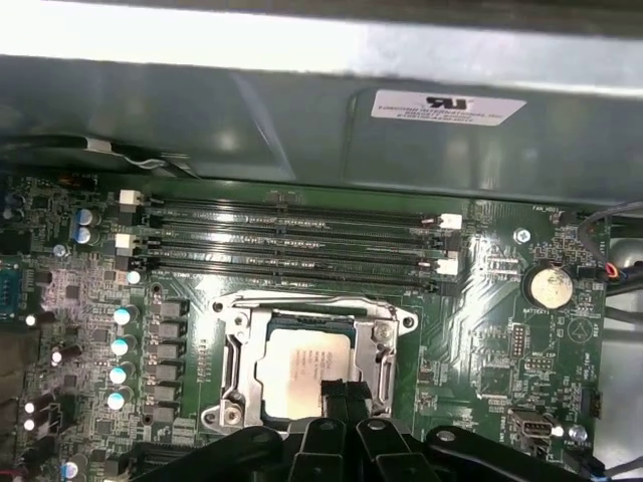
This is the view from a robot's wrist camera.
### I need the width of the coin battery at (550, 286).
2.1 centimeters

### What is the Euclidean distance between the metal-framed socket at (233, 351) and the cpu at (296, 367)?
3.2 centimeters

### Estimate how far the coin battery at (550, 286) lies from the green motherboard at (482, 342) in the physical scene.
4.2 centimeters

